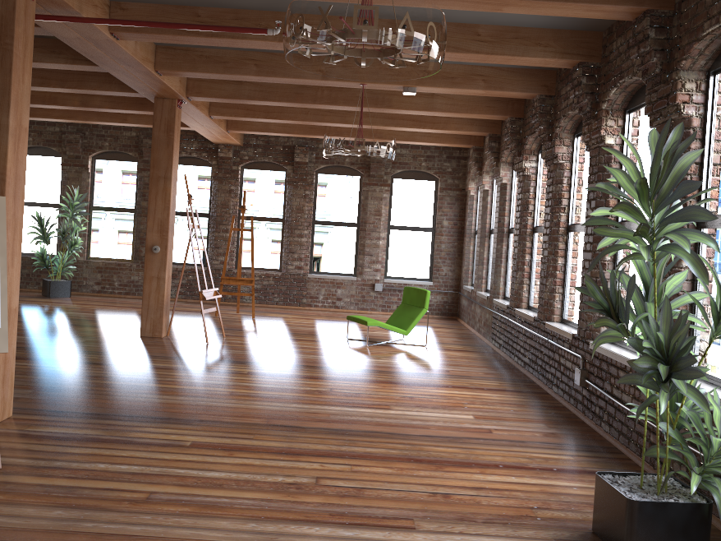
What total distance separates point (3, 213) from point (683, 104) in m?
4.40

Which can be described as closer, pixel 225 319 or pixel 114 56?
pixel 114 56

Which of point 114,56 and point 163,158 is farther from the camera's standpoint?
point 163,158

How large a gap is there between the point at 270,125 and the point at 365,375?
5.88 metres

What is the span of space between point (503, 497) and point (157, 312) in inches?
244

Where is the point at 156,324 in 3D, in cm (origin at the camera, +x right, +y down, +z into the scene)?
(-264, 69, 938)

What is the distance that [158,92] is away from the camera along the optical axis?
29.1 ft

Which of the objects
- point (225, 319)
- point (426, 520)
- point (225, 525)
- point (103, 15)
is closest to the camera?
point (225, 525)

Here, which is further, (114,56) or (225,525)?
(114,56)

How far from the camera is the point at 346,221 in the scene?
1435 cm

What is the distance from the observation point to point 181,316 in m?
11.8

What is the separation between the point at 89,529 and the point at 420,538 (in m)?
1.58

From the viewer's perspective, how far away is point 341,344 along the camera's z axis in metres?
9.84

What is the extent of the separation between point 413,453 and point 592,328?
229 centimetres

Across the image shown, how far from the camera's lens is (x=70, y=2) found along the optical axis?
17.9ft

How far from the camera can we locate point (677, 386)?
344 cm

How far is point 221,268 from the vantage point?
14.2m

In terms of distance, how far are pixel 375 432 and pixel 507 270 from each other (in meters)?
5.70

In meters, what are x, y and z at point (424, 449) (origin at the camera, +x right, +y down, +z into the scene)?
(0.45, 1.25, 5.16)

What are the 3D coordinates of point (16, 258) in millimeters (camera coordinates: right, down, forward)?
(-2452, -85, 5153)

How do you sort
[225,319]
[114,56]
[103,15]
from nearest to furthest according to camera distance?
[103,15] < [114,56] < [225,319]

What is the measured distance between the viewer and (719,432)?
3477 mm

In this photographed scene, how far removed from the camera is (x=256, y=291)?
14.2 m
